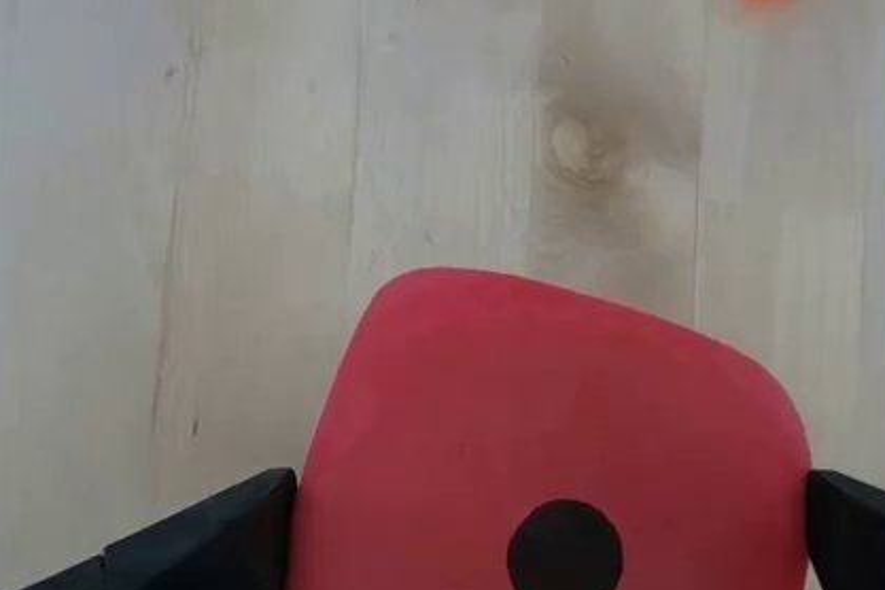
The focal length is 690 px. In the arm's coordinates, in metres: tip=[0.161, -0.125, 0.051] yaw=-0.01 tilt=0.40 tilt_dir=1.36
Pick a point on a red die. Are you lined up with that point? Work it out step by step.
Red die: pixel (542, 533)
Where the gripper would land: (543, 502)
Gap right in the picture: about -0.001 m
Gap up in the picture: about -0.003 m
Picture right, in the arm's axes = (cos(yaw), sin(yaw)) = (cos(-0.01), sin(-0.01)) = (1.000, -0.010)
Picture up, in the arm's axes = (-sin(yaw), cos(yaw)) = (0.010, 1.000)
Move = gap right * picture right + gap up * picture up = -0.001 * (1.000, -0.010) + (-0.003) * (0.010, 1.000) = (-0.001, -0.003) m
Goal = tip + move = (0.161, -0.125) + (-0.001, -0.003) = (0.160, -0.128) m
Distance to move = sqrt((-0.001)^2 + (-0.003)^2) = 0.003 m
Lined up (within 0.02 m)? 0.003 < 0.02, so yes
